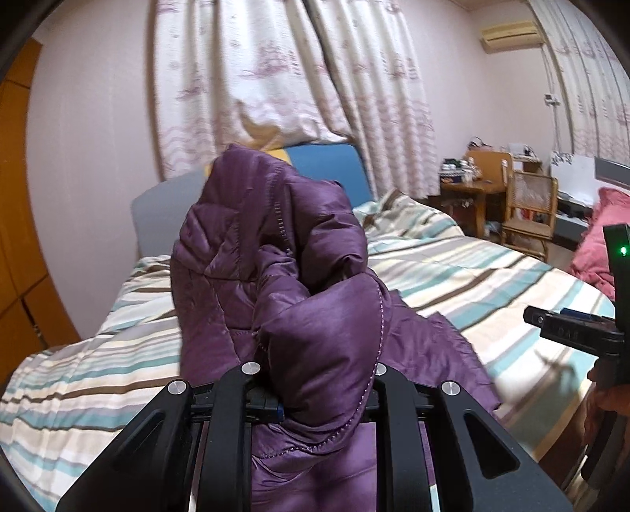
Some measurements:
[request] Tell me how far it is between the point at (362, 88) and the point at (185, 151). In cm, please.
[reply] 101.7
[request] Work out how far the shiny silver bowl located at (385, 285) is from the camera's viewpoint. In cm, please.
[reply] not in frame
